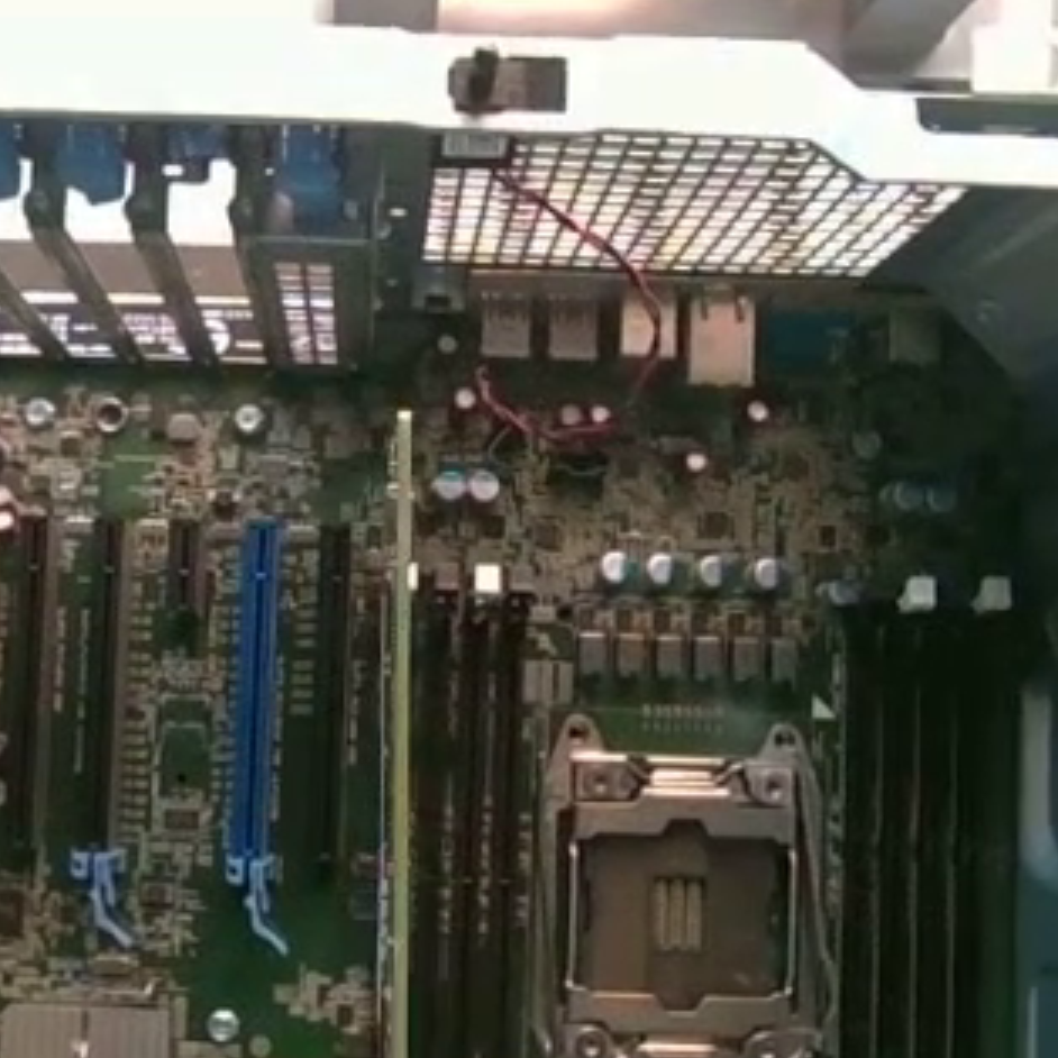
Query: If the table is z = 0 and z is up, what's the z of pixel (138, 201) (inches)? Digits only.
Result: 4.6
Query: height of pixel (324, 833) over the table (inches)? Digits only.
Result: 0.0
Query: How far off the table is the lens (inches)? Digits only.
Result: 14.2
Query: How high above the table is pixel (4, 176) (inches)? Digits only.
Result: 4.9
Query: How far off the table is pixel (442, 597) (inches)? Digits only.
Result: 0.6
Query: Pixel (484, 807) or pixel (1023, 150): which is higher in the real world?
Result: pixel (1023, 150)
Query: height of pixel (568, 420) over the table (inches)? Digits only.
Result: 0.8
